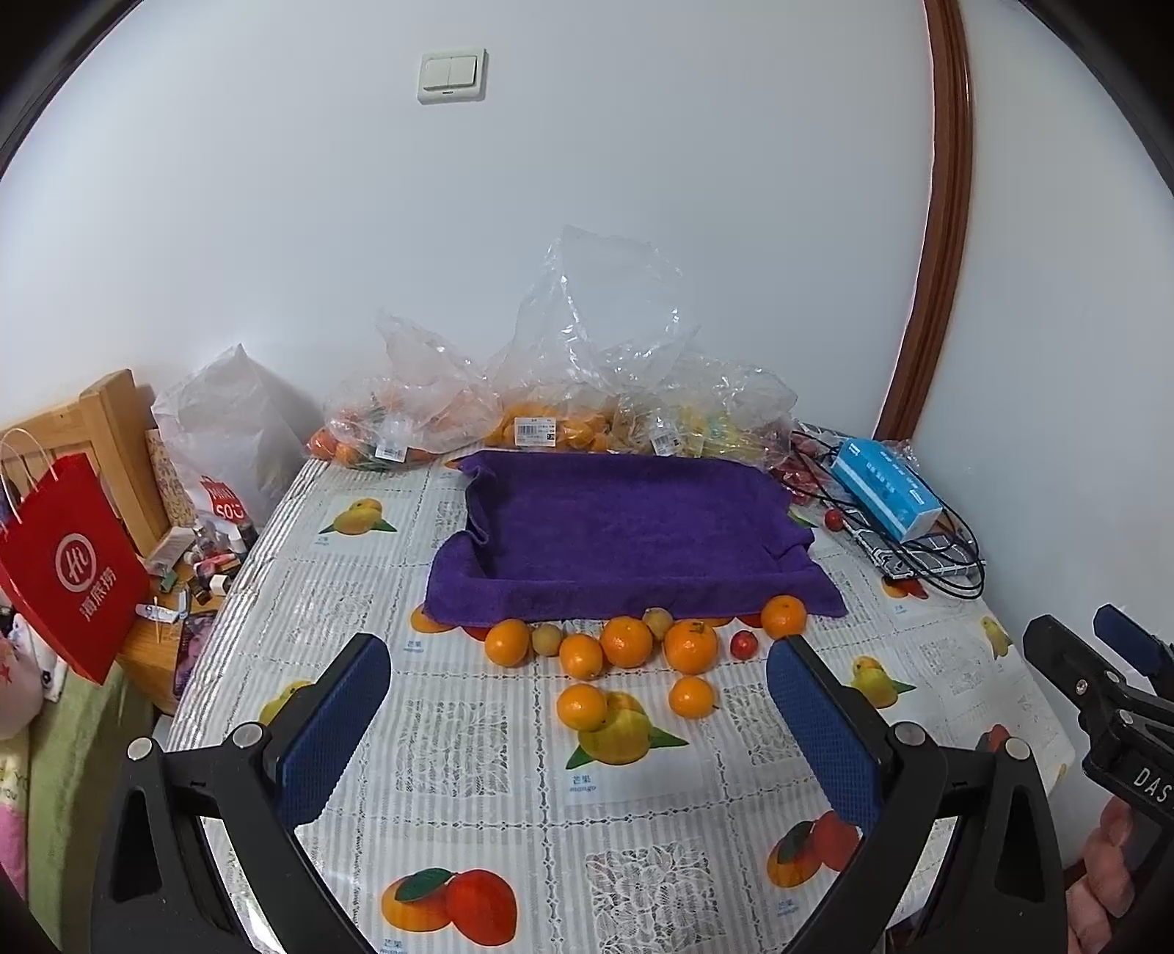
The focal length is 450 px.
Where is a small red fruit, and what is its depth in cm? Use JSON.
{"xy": [743, 647], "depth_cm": 34.6}
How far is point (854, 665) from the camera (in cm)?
34.5
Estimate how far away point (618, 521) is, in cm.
47.9
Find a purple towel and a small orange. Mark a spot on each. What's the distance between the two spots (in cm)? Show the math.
Purple towel: pixel (564, 534), depth ~ 45.6 cm
Small orange: pixel (625, 641), depth ~ 32.8 cm
Difference in the image plane ~ 8.9 cm
Depth difference = 45.6 - 32.8 = 12.8 cm
Straight-line distance = sqrt(difference in the image plane**2 + depth difference**2) = sqrt(8.9**2 + 12.8**2) = 15.6 cm
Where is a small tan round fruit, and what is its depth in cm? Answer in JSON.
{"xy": [658, 621], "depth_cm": 35.3}
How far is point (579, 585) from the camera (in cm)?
35.9
